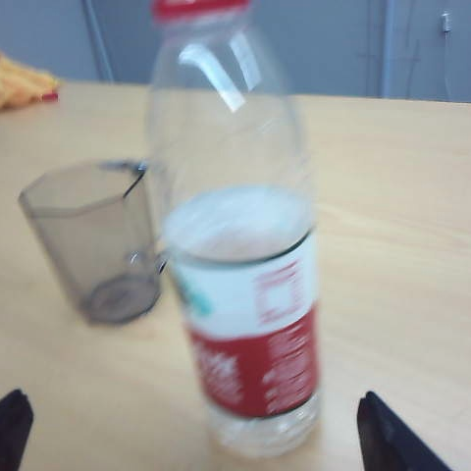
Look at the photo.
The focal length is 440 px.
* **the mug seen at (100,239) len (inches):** 4.6
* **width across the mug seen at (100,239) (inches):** 2.8
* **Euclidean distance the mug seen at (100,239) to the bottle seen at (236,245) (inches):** 5.9
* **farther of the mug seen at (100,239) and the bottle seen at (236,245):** mug
